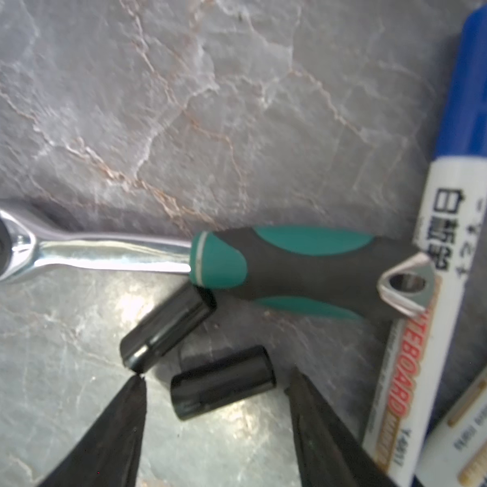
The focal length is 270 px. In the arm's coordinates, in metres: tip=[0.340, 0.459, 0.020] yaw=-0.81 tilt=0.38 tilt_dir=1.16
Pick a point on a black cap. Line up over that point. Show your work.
Black cap: at (223, 382)
Spot straight below the gripper: (214, 390)
Offset right in the picture ≈ 0.003 m
Offset up in the picture ≈ 0.005 m
Picture right, in the arm's axes = (cos(yaw), sin(yaw)) = (cos(-0.81), sin(-0.81)) = (0.689, -0.724)
Picture up, in the arm's axes = (-sin(yaw), cos(yaw)) = (0.724, 0.689)
Move = offset right × picture right + offset up × picture up = 0.003 × (0.689, -0.724) + 0.005 × (0.724, 0.689) = (0.006, 0.001) m
Goal = tip + move = (0.340, 0.459) + (0.006, 0.001) = (0.346, 0.460) m
Distance to move = √(0.006² + 0.001²) = 0.006 m
Lined up before the move (within 0.02 m)? 0.006 < 0.02, so yes
